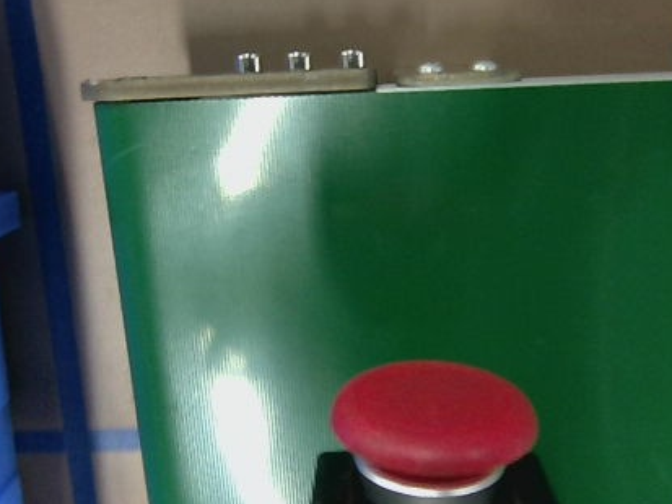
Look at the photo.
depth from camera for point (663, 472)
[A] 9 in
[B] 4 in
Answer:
A
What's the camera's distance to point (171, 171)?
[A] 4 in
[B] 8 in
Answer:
B
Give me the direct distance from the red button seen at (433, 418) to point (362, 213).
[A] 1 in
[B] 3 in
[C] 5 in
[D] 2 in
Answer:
B
